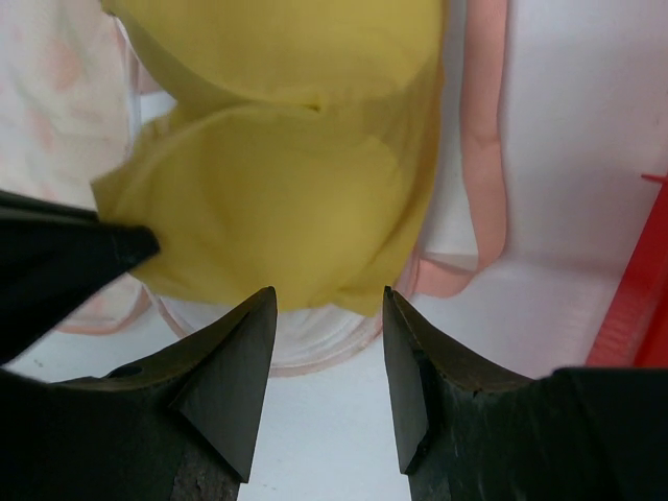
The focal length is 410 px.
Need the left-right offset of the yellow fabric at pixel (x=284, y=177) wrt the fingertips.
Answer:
20 millimetres left.
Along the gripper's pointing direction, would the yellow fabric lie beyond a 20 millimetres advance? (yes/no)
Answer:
Yes.
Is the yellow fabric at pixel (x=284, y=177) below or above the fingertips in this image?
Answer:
Above.
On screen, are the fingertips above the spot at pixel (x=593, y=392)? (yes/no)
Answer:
Yes.
